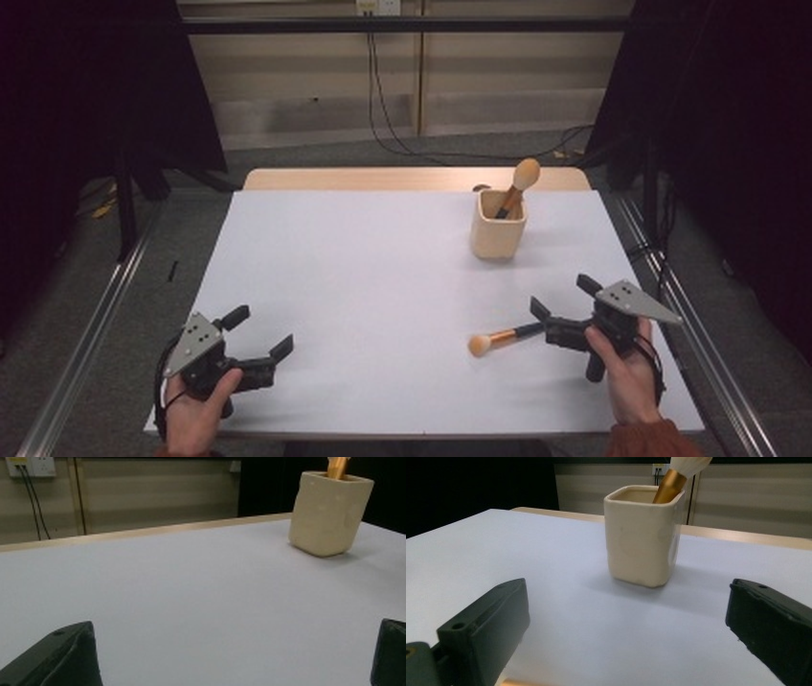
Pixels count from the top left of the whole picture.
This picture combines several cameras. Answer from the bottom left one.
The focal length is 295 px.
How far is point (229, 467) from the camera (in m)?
1.714
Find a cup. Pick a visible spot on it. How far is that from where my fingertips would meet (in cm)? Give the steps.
Where the fingertips would meet: pixel (231, 632), depth ≈ 11.4 cm
Cup: pixel (331, 514), depth ≈ 40.5 cm
Forward = object depth − fingertip depth = 40.5 − 11.4 = 29.1 cm
Right of the fingertips ≈ 16.3 cm
Down from the fingertips ≈ -14.4 cm
Distance = √(forward² + right² + down²) = √(29.1² + 16.3² + (-14.4)²) = 36.3 cm
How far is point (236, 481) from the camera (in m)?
1.793
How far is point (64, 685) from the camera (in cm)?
7.3
